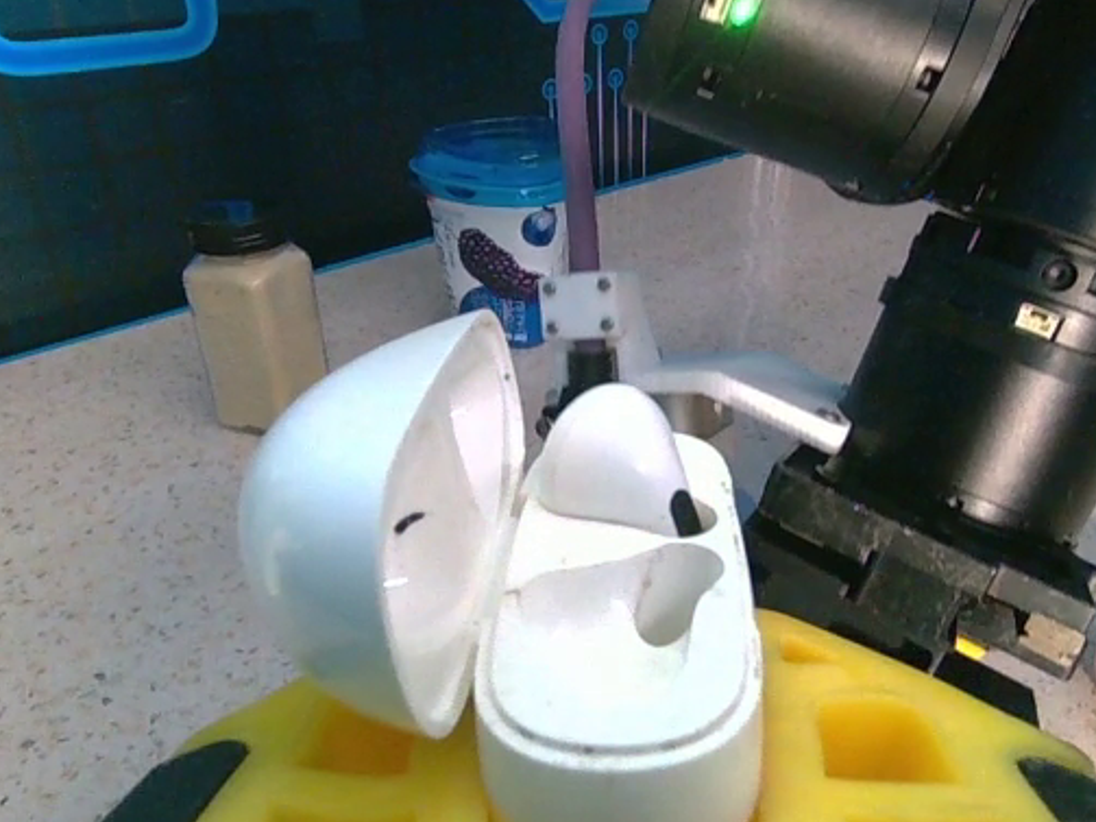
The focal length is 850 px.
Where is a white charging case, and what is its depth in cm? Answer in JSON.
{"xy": [619, 703], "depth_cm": 5.5}
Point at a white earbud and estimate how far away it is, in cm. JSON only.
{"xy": [615, 461], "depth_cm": 7.4}
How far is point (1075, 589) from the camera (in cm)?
14.8
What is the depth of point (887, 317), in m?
0.18
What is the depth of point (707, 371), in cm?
19.1
